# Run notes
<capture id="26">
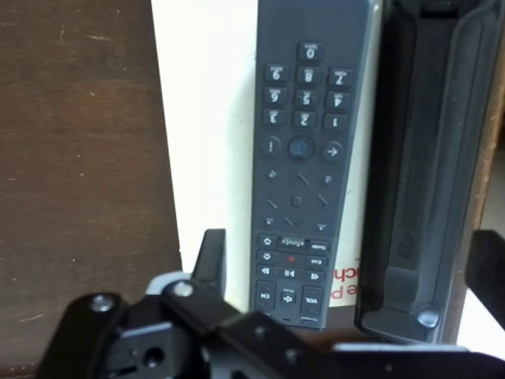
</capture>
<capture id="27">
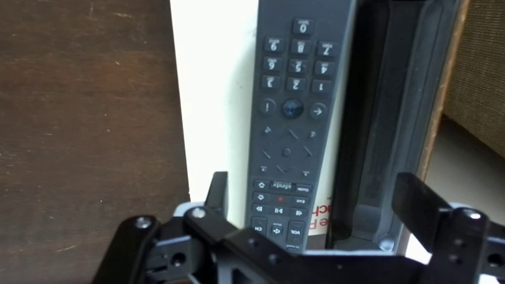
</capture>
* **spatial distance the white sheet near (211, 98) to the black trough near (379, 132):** 10 cm
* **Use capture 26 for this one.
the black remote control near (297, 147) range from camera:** 20 cm
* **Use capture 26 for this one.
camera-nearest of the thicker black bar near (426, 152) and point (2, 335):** the thicker black bar near (426, 152)
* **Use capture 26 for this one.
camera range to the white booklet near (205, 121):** 22 cm
